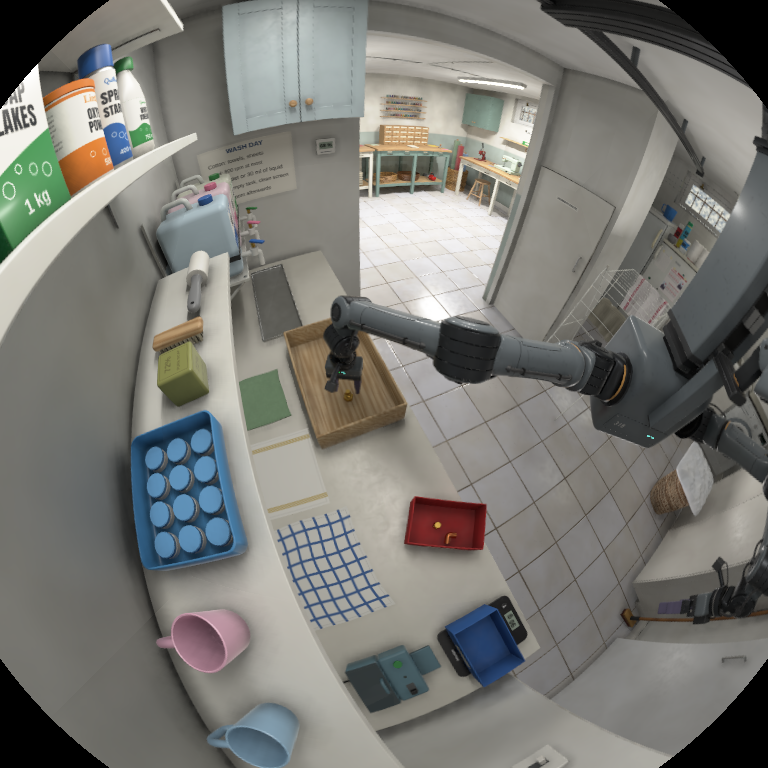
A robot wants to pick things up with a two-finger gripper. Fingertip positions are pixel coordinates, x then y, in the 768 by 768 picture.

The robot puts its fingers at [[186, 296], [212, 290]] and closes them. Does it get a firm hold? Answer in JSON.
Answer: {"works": true}

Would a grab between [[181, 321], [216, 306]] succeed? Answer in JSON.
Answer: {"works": false, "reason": "off_balance"}

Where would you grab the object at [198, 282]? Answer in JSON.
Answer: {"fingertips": [[184, 287], [211, 275]]}

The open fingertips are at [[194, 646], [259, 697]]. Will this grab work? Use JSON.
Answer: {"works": false, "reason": "finger_hits_object"}

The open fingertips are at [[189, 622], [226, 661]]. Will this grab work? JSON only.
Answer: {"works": false, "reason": "too_narrow"}

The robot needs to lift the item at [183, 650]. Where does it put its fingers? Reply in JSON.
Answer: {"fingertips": [[180, 612], [237, 672]]}

